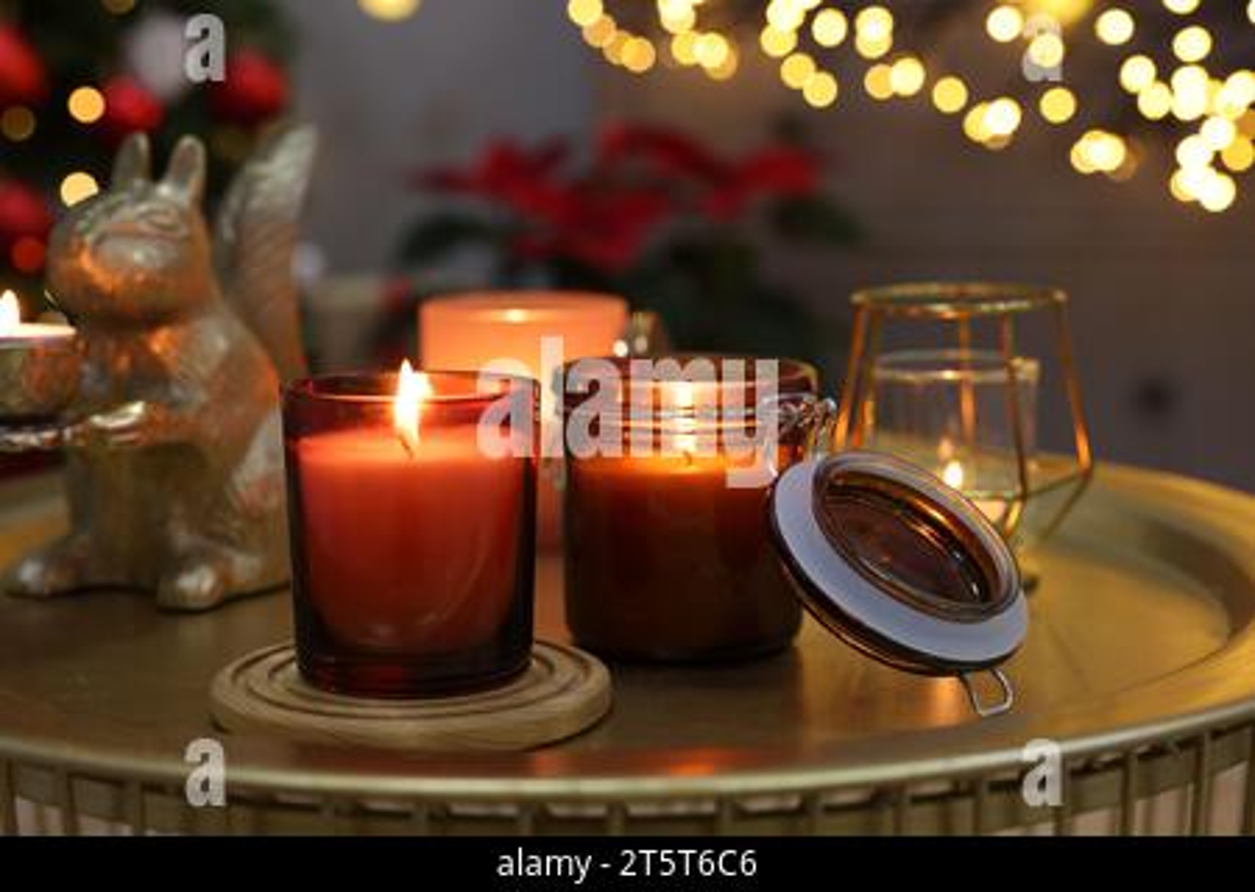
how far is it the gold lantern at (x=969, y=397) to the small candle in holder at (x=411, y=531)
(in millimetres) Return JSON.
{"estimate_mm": 307}

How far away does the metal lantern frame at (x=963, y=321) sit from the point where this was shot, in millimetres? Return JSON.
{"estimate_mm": 1099}

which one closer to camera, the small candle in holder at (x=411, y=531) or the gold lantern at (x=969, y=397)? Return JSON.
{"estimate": "small candle in holder"}

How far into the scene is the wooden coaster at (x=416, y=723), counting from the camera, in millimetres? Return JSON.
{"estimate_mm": 842}

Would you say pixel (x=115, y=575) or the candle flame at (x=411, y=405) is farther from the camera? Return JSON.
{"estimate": "pixel (x=115, y=575)"}

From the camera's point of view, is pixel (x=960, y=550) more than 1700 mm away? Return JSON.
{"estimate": false}

